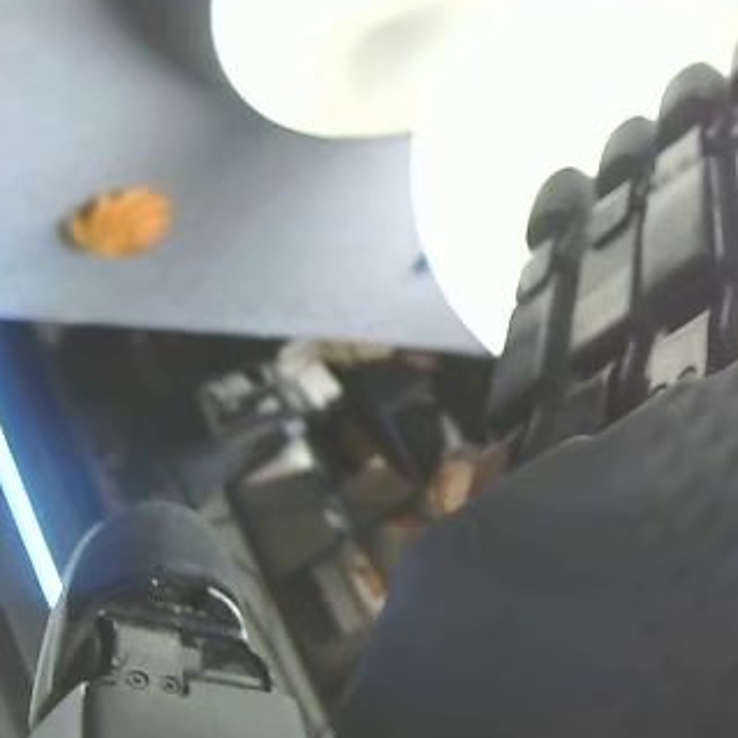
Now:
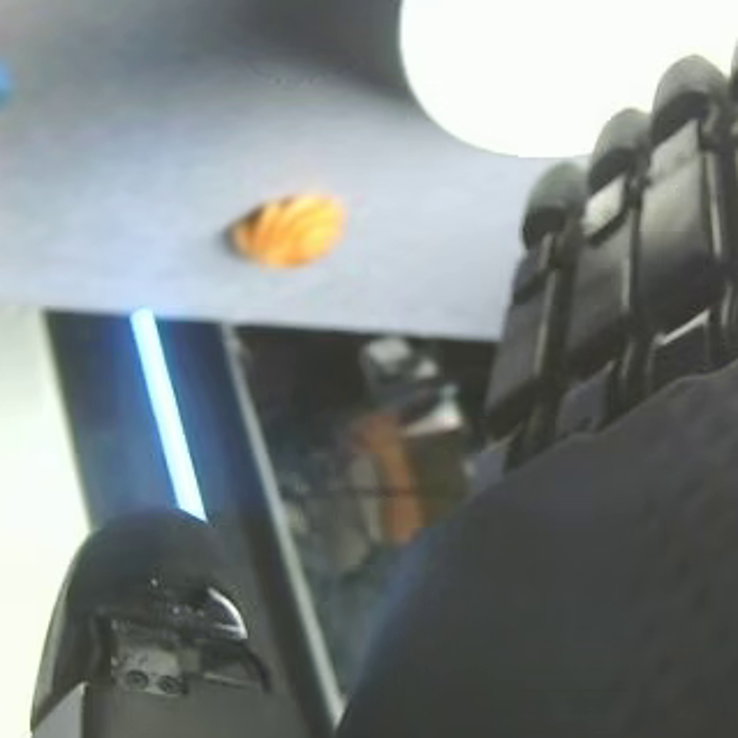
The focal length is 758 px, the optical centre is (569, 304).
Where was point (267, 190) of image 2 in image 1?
[99, 182]
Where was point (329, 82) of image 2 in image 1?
[153, 77]
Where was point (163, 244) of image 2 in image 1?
[0, 237]
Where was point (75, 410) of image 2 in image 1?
out of view
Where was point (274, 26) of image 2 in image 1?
[100, 27]
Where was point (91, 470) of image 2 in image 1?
out of view
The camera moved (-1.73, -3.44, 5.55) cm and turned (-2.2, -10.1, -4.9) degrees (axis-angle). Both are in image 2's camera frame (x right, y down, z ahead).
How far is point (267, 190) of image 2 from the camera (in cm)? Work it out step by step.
Same point in image 1: (99, 182)
Lens distortion: small
Corrected for the turn = (99, 182) rotated by (2.2, 10.1, 4.9) degrees = (276, 132)
Shift in y = 132 - 190 = -58 px
Pixels from centre = 132 - 304 = -172 px
Depth = (focal length · move down - pixels from centre · move ahead) / shift = (758 · (-3.44) - (-172) · 5.55) / (-58) = (-2607.52 - (-954.6)) / (-58) = -1652.92 / (-58) = 28.5 cm
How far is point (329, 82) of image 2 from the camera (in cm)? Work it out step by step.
Same point in image 1: (153, 77)
Lens distortion: small
Corrected for the turn = (153, 77) rotated by (2.2, 10.1, 4.9) degrees = (329, 36)
Shift in y = 36 - 82 = -46 px
Pixels from centre = 36 - 304 = -268 px
Depth = (focal length · move down - pixels from centre · move ahead) / shift = (758 · (-3.44) - (-268) · 5.55) / (-46) = (-2607.52 - (-1487.4)) / (-46) = -1120.12 / (-46) = 24.4 cm
